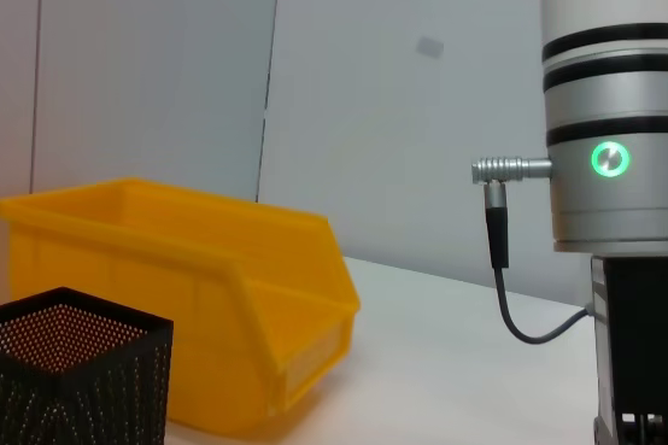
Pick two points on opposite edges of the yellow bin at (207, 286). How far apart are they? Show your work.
Actual span ≈ 24.0 cm
Edge pixels: (9, 274), (350, 340)
Span in the image = √((350 - 9)² + (340 - 274)²) = 347 px
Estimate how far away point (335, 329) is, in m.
0.514
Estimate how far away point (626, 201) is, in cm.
29.4
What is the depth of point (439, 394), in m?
0.554
